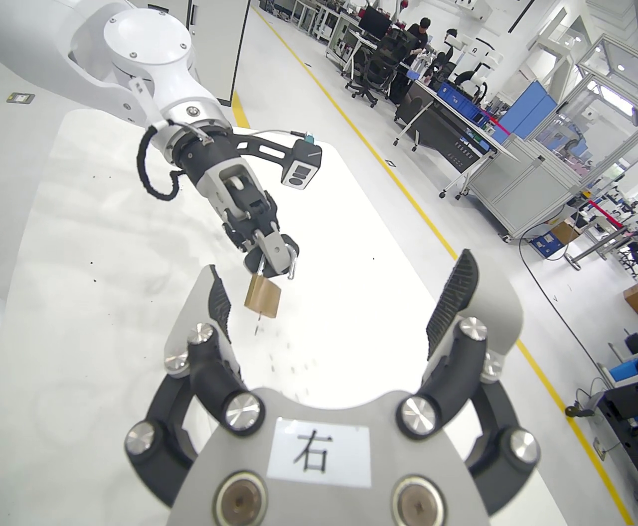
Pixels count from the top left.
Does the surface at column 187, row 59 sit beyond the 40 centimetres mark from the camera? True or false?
false
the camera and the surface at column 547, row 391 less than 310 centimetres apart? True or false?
true
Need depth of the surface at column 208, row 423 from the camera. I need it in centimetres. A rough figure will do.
23 centimetres
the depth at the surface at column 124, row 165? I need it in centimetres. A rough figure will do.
38 centimetres
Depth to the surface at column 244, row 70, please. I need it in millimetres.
2800 millimetres
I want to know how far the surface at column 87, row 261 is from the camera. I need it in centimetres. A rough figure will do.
27 centimetres
